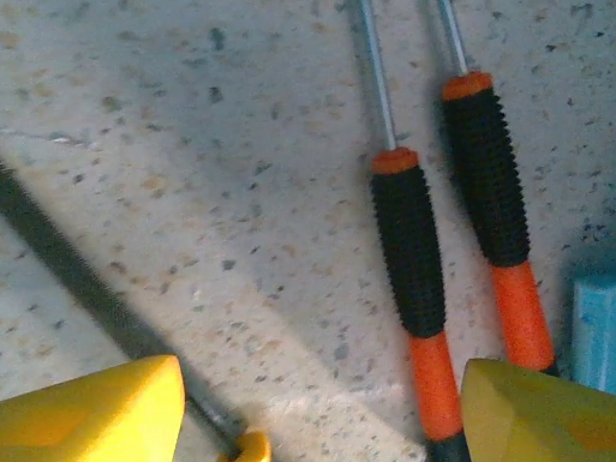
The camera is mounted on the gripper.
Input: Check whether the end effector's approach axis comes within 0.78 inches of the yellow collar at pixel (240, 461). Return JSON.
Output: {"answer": false}
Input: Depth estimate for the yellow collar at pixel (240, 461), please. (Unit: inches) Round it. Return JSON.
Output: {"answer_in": 5}
